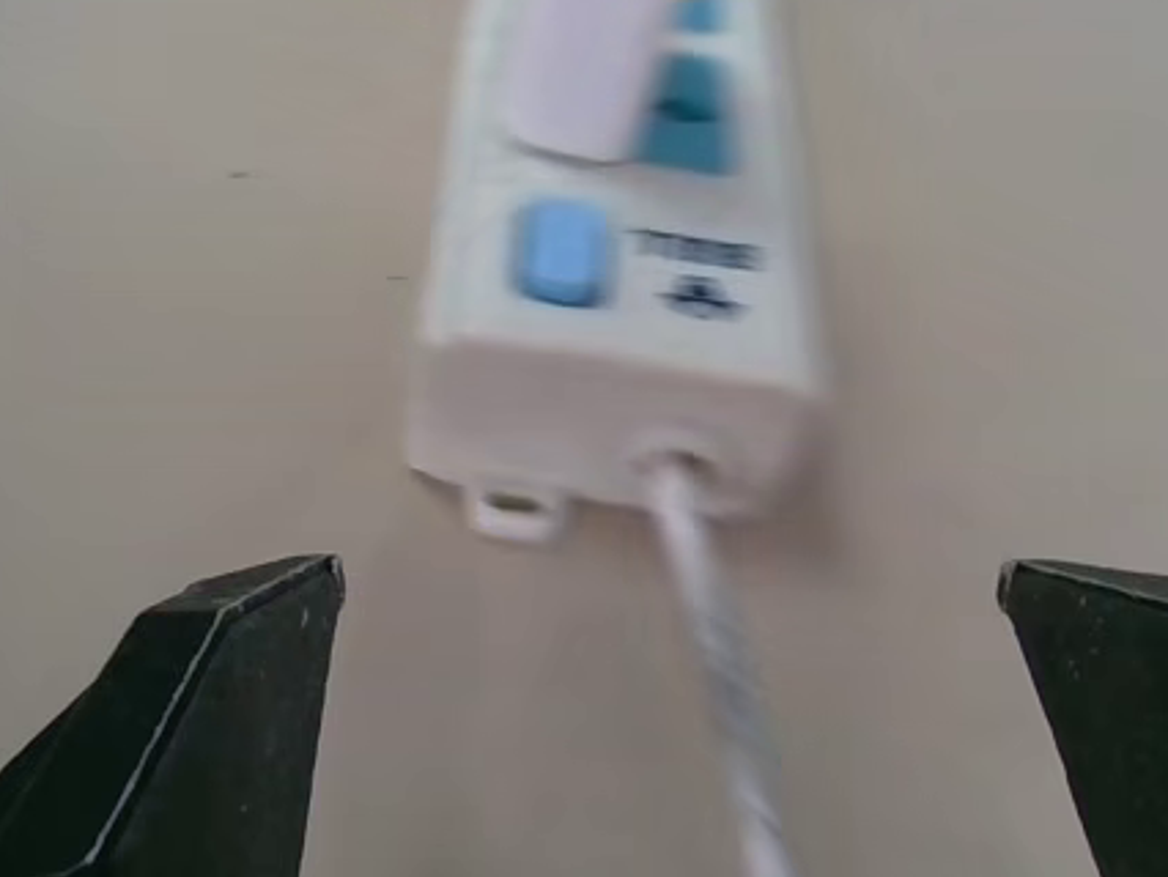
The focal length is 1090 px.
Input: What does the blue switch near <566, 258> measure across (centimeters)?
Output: roughly 1.5 cm
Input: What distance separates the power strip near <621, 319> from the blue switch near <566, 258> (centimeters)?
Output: roughly 1.2 cm
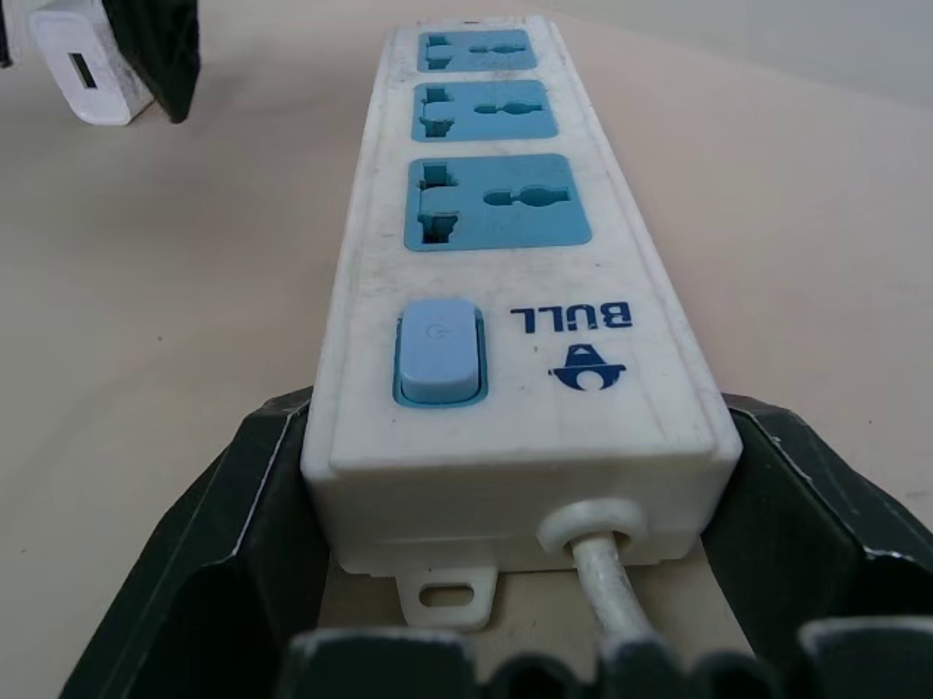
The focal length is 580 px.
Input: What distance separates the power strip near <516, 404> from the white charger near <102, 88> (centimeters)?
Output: roughly 22.0 cm
